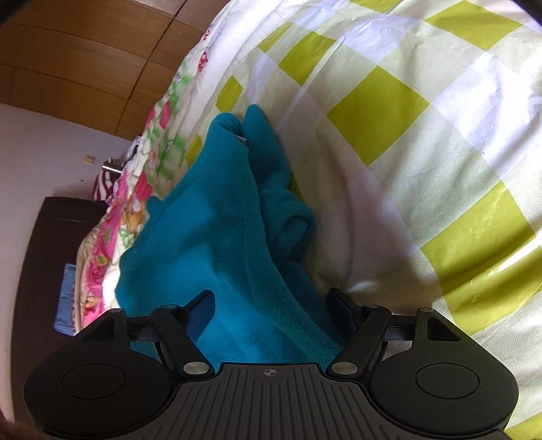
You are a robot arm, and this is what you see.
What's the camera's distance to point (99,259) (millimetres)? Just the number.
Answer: 932
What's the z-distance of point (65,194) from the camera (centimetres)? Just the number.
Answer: 136.4
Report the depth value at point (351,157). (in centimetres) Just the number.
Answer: 14.1
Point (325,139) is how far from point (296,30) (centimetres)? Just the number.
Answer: 16.9
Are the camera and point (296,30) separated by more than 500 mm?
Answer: no
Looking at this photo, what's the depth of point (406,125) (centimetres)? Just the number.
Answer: 11.4
